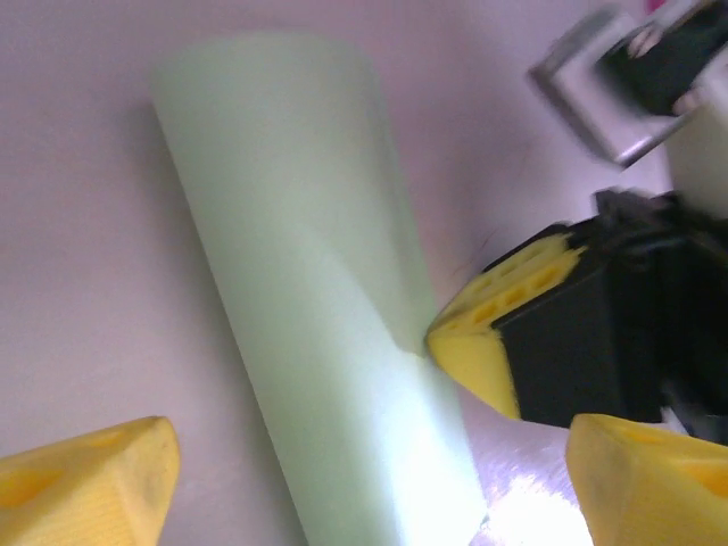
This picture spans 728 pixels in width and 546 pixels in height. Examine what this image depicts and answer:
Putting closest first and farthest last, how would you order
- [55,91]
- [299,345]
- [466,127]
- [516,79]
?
[55,91] → [299,345] → [466,127] → [516,79]

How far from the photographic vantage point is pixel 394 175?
6.44 inches

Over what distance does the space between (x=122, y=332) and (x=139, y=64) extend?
2.73 inches

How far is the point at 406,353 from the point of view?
0.518 feet

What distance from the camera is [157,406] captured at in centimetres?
11.8

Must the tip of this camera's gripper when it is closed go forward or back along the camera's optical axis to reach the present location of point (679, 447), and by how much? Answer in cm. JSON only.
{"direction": "back", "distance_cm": 2.0}

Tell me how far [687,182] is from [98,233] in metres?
0.166

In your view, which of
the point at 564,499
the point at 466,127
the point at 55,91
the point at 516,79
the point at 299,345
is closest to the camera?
the point at 55,91

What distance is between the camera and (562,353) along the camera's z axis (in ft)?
0.453

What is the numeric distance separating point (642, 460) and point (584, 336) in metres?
0.069

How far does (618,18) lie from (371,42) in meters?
0.080

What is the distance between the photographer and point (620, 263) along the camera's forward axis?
128mm

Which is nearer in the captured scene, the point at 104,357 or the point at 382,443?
the point at 104,357

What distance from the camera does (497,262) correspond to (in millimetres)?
188

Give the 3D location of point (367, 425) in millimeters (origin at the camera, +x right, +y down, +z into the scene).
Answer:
(1, 50, 146)

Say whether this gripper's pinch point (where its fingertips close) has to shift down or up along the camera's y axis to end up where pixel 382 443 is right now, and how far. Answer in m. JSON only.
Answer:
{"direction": "down", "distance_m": 0.022}

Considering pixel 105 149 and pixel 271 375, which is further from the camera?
pixel 271 375

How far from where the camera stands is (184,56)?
11.8cm

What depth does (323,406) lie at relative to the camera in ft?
0.455

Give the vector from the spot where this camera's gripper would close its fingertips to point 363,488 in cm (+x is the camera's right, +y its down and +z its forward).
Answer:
(-0.2, 3.7, 5.4)

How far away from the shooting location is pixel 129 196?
11.4 centimetres

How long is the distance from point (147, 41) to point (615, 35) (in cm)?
12.4

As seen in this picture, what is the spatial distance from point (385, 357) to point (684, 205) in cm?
10.6

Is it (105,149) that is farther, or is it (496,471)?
(496,471)

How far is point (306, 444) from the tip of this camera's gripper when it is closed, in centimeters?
5.4

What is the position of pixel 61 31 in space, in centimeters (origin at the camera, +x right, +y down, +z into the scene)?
(-7.2, -5.7, 10.5)

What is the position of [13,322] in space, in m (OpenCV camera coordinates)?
(-0.079, 0.011, 0.099)
